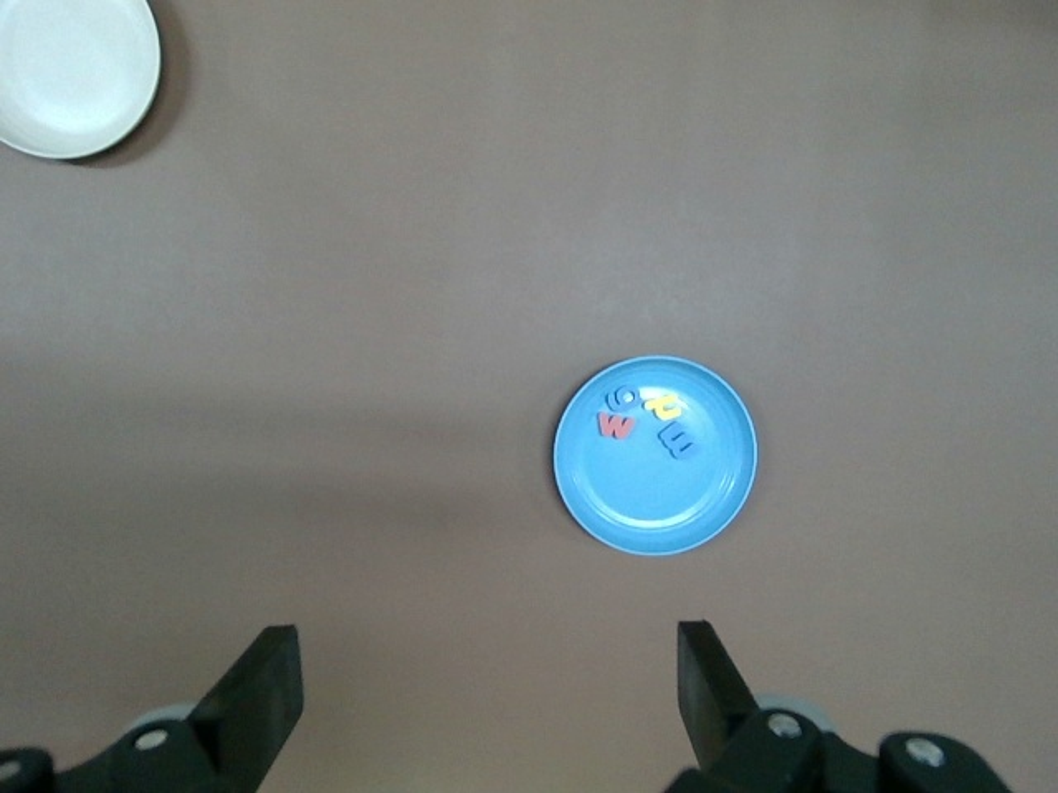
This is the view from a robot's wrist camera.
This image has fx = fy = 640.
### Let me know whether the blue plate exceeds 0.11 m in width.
Yes.

